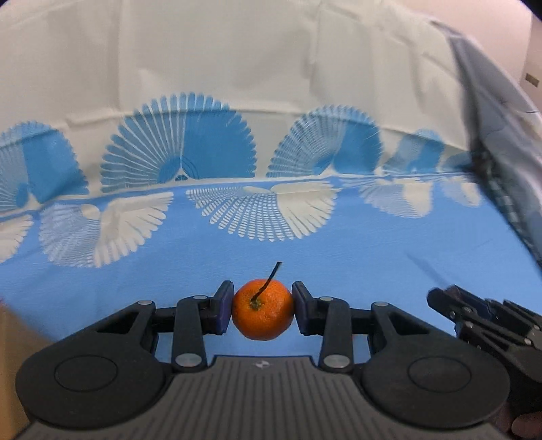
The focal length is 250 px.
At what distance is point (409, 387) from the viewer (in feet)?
0.140

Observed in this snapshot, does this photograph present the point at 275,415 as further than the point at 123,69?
No

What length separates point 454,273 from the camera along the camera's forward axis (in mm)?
363

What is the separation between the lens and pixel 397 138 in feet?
1.681

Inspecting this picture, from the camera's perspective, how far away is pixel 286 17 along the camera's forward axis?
12.17 inches

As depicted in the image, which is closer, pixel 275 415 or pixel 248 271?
pixel 275 415

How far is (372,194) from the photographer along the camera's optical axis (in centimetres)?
49.2

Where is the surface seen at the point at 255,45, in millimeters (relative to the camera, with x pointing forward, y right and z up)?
(326, -15, 289)

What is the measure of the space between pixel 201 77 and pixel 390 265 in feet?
1.379

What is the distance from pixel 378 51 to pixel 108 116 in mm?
512

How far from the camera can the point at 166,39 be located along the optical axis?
10.82 inches

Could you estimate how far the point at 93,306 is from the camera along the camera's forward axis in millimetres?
255

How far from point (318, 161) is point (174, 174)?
0.276 meters

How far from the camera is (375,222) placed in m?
0.434

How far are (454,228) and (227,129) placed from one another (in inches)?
20.57

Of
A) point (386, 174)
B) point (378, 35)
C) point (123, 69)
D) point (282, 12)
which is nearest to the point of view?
point (123, 69)

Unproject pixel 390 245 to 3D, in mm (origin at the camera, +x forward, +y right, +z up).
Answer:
(397, 218, -34)

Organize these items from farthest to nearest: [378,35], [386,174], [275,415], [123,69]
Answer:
[386,174] > [378,35] > [123,69] > [275,415]

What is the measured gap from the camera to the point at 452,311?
6.35 inches

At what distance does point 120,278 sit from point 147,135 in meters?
0.218

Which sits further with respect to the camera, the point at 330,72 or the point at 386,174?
the point at 386,174

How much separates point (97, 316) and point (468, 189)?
0.954 meters

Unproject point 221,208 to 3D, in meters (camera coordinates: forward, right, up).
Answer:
(0.400, -0.070, 0.028)
